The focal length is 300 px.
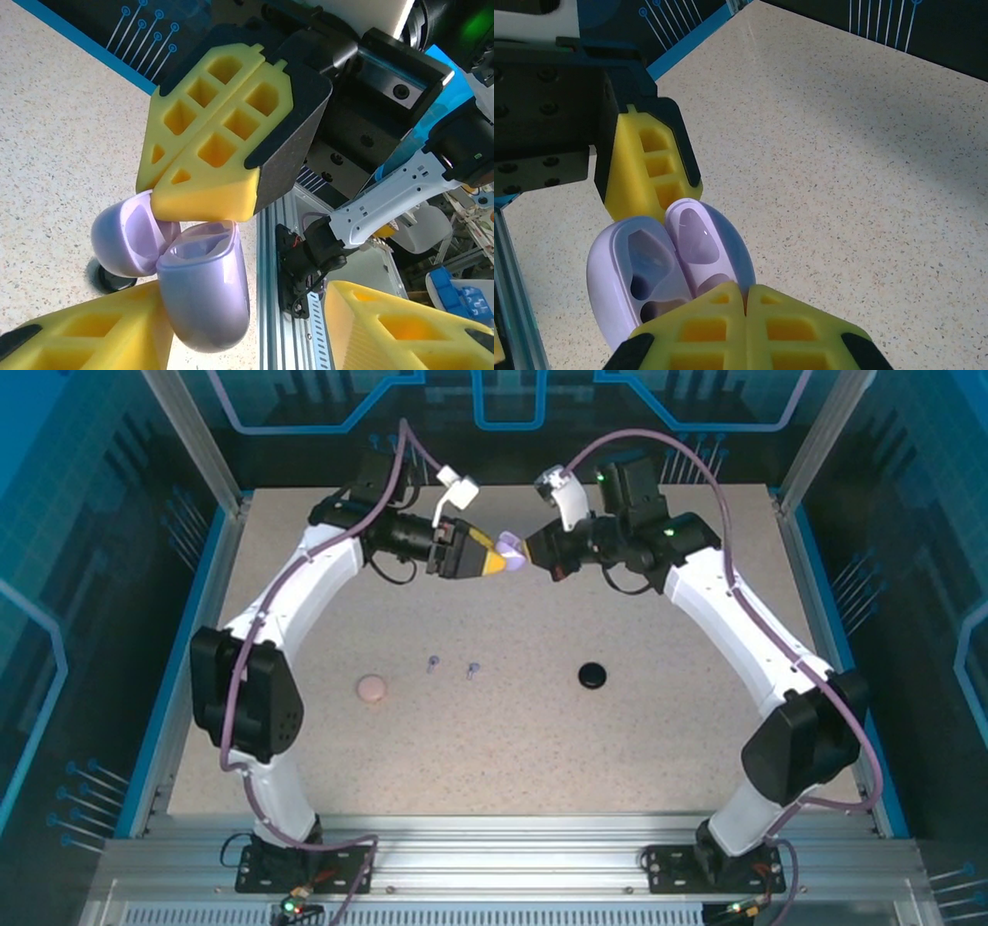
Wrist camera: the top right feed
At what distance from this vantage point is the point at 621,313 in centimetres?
8.1

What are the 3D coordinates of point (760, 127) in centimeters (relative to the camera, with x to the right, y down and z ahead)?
(2.9, -9.9, 49.7)

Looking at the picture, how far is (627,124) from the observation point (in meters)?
0.112

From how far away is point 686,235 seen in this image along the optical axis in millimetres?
97

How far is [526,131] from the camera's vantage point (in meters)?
0.118

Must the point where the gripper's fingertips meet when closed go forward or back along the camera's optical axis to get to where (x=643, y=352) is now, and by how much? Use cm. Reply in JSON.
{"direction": "back", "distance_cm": 3.7}

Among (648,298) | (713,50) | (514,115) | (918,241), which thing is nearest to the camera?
(648,298)

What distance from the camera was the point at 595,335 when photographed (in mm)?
410

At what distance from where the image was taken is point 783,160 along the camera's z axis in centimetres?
45.3

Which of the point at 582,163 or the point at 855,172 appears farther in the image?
the point at 855,172

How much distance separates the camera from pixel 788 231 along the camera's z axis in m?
0.398

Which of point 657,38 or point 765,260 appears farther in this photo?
point 657,38

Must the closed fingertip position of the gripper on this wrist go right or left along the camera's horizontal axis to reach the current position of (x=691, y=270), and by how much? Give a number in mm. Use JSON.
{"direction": "left", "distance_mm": 17}

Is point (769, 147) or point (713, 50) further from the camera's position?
point (713, 50)

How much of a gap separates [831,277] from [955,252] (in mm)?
136

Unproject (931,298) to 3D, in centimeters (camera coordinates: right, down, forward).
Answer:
(19.9, 11.6, 31.5)

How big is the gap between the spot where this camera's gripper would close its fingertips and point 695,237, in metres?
0.025

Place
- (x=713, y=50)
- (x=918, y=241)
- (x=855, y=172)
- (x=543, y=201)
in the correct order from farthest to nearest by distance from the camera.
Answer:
(x=713, y=50) → (x=543, y=201) → (x=855, y=172) → (x=918, y=241)

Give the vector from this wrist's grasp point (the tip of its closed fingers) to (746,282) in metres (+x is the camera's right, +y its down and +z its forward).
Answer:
(0.000, -0.007, -0.003)

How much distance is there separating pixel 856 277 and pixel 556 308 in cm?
43.1

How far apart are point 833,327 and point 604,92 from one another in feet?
0.380

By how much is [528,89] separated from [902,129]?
43.3 cm

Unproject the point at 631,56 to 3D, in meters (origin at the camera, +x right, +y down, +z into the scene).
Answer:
(-0.048, -0.058, 0.132)

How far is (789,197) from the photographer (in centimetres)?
42.1

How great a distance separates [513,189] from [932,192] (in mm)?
407

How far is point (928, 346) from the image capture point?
0.972ft

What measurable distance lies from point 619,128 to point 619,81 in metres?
0.019
